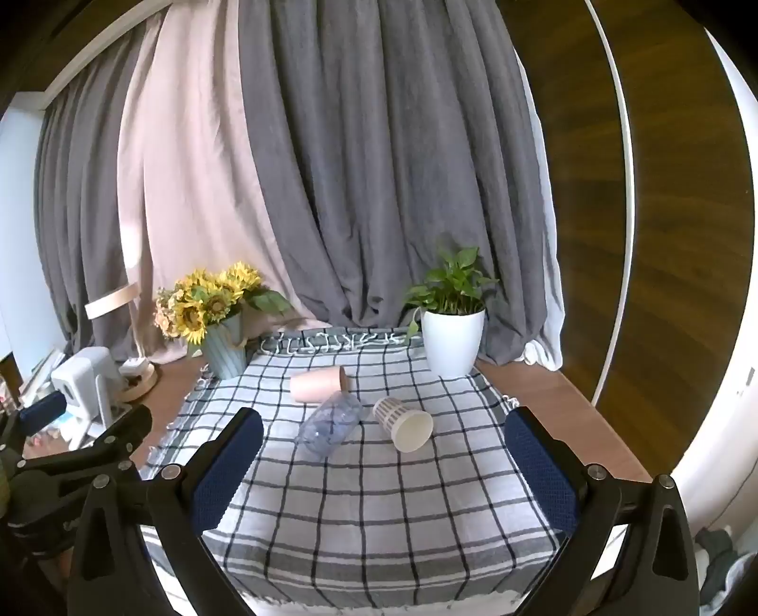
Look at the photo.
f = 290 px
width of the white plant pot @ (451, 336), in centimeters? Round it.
around 12 centimeters

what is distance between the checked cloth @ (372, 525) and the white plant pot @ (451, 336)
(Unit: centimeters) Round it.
around 38 centimeters

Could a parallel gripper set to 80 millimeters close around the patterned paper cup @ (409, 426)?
yes

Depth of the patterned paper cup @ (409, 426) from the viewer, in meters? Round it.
around 0.43 meters

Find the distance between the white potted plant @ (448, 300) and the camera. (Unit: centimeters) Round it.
around 60 centimeters

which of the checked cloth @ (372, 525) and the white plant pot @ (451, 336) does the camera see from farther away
the white plant pot

